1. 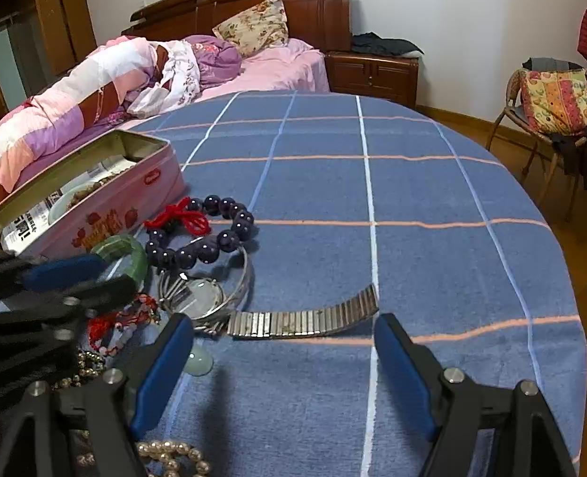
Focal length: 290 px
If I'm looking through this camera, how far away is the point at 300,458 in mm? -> 94
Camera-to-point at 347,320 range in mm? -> 137
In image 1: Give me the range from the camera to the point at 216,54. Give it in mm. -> 1027
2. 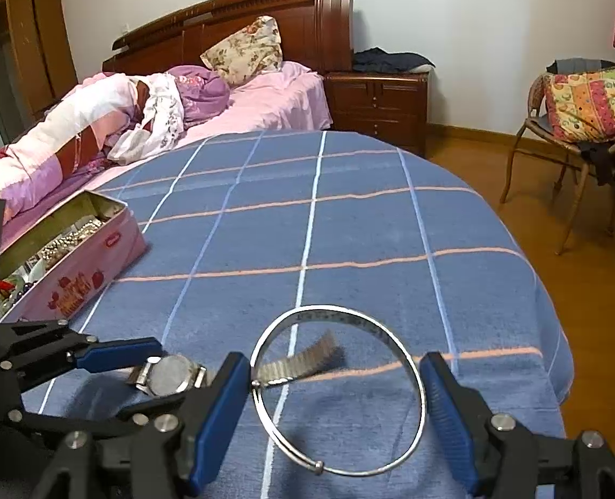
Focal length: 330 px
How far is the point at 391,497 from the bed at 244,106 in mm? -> 1371
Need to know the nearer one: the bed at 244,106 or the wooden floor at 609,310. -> wooden floor
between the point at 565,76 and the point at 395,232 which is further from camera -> point at 565,76
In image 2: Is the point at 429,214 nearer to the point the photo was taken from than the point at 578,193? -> Yes
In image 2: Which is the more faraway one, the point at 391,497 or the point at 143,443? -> point at 391,497
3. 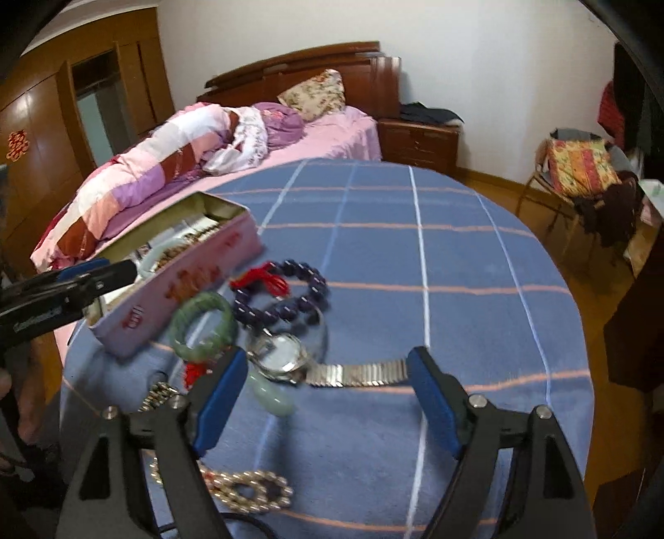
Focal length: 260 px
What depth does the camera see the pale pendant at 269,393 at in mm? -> 149
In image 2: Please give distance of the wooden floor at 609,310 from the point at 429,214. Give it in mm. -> 1041
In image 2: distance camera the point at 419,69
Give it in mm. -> 1447
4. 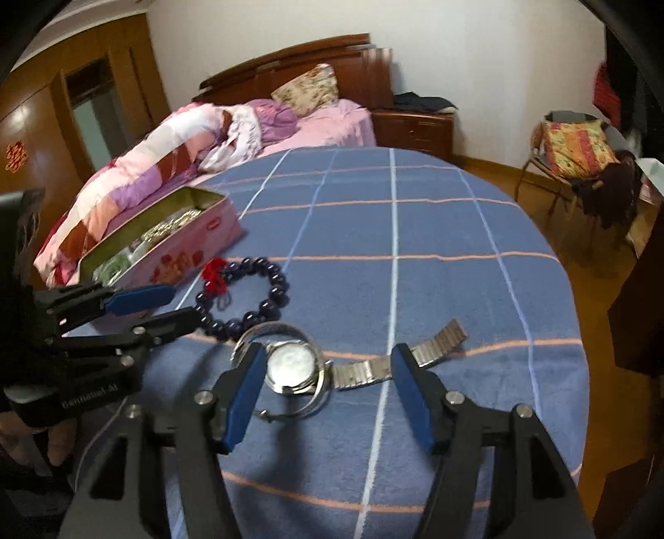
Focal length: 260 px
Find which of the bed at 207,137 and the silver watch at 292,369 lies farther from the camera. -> bed
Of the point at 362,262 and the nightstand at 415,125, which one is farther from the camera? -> nightstand at 415,125
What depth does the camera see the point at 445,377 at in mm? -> 121
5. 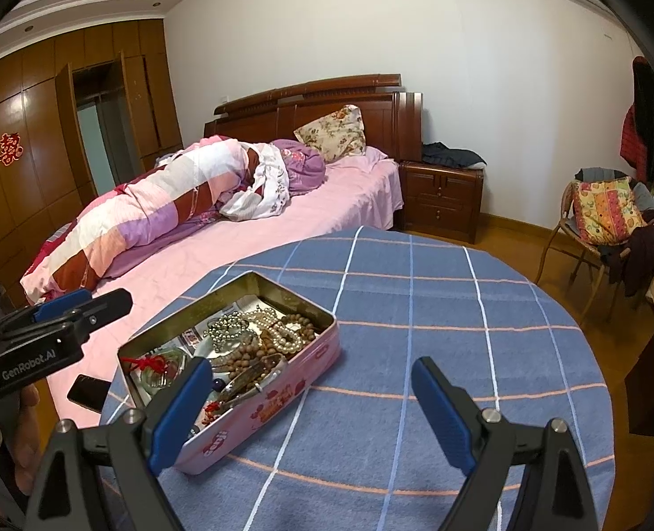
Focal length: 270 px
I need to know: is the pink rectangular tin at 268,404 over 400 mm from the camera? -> No
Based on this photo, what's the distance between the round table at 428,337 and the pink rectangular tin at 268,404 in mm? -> 175
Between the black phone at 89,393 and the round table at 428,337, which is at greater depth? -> black phone
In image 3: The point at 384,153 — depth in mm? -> 1467
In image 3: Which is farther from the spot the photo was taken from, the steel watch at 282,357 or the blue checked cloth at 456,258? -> blue checked cloth
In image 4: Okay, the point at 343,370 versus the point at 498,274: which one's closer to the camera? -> point at 343,370
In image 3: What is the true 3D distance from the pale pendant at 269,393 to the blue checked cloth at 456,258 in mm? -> 196
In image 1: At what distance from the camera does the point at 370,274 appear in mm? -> 165
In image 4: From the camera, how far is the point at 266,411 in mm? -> 126
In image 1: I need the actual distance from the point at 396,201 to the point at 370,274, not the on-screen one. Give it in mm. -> 74
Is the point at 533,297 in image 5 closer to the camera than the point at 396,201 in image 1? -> No
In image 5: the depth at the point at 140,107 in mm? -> 2008
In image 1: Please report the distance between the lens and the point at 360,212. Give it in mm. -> 204
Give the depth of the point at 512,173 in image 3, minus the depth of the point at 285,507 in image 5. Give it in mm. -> 1276
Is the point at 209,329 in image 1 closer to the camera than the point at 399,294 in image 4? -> Yes
